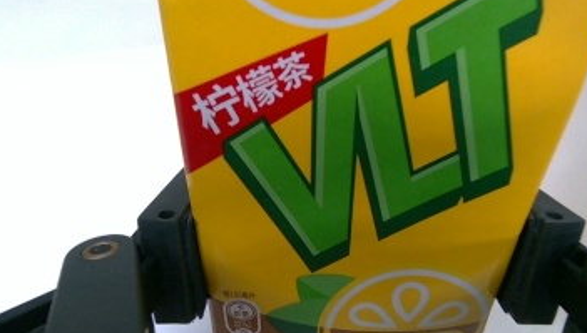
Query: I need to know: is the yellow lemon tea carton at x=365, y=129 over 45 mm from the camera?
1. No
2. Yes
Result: 2
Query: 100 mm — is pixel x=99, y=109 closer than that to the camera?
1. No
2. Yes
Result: 1
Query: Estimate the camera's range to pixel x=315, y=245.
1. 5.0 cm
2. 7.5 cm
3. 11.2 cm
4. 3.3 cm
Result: 2
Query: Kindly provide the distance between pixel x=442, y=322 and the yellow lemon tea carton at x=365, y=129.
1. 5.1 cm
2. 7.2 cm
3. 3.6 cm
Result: 1
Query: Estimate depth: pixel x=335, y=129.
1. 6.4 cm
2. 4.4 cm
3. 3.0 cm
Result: 1
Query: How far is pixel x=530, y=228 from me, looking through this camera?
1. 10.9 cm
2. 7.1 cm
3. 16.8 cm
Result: 2
